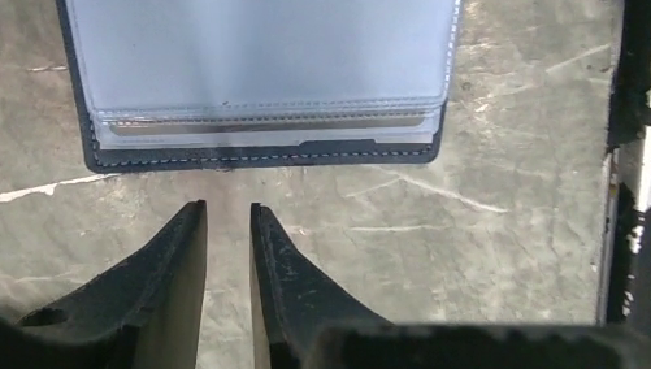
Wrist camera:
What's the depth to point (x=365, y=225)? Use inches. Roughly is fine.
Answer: 7
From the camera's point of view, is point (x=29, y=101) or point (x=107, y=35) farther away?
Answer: point (x=29, y=101)
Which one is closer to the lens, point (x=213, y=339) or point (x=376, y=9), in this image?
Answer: point (x=376, y=9)
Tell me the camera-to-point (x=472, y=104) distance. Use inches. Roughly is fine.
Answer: 7
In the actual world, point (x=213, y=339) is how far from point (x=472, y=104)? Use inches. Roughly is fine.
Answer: 5
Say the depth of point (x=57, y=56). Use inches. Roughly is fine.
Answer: 6
